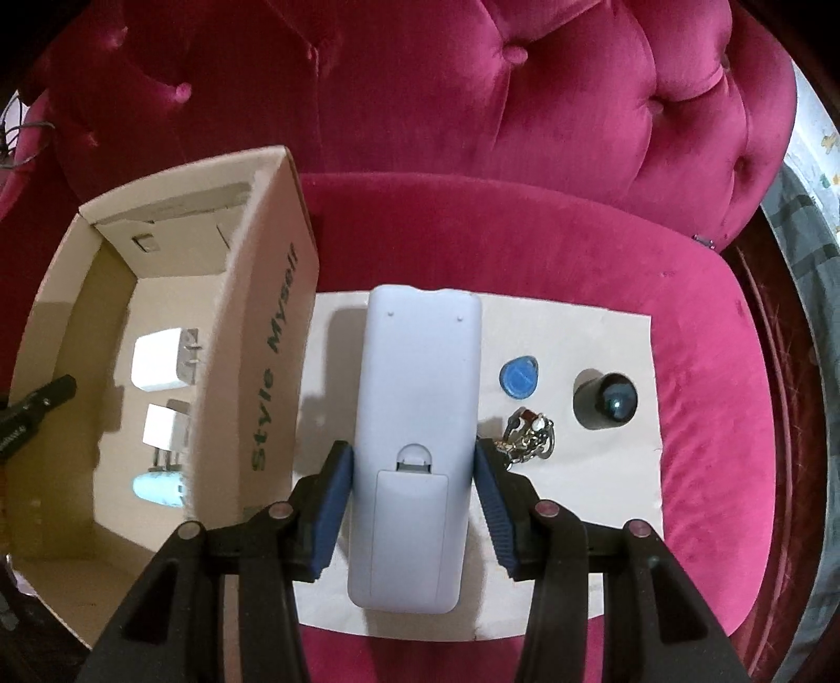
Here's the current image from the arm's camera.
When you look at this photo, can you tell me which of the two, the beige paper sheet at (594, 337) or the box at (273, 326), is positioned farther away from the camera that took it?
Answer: That would be the beige paper sheet.
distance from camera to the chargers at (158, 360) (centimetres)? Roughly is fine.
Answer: It's about 18 cm away.
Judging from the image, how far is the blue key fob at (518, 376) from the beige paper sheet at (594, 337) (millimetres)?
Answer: It's about 78 mm.
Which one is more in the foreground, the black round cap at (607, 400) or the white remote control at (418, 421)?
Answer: Going with the white remote control.
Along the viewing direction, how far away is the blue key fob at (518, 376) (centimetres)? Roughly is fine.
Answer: The blue key fob at (518, 376) sits about 21 cm away.
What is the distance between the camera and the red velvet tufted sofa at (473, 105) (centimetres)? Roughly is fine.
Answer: Roughly 23 cm.
